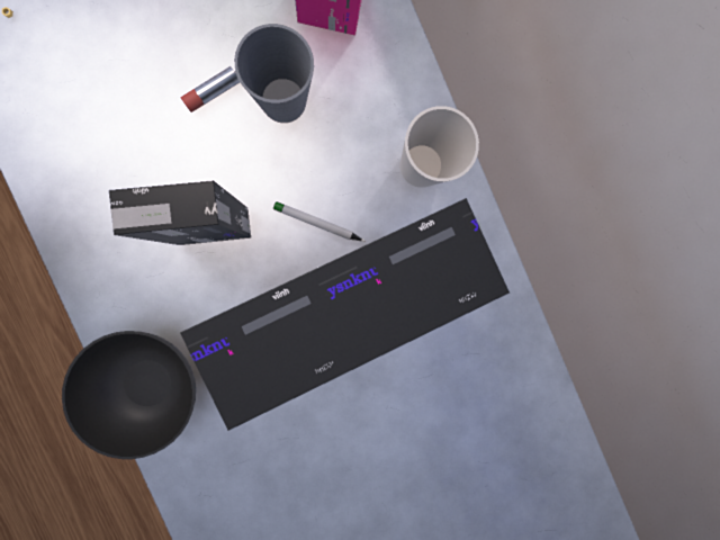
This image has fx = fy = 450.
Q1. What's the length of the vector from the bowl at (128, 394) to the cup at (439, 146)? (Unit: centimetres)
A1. ~47.5 cm.

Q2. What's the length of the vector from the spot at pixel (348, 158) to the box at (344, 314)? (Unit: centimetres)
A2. ~34.2 cm.

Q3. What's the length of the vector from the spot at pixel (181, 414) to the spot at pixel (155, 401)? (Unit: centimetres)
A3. ~4.3 cm.

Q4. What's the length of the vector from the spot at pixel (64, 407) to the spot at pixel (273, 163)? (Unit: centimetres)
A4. ~35.4 cm.

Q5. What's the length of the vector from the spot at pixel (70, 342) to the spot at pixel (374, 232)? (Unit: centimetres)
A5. ~115.7 cm.

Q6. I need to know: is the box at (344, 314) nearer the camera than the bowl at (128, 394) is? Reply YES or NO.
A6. YES.

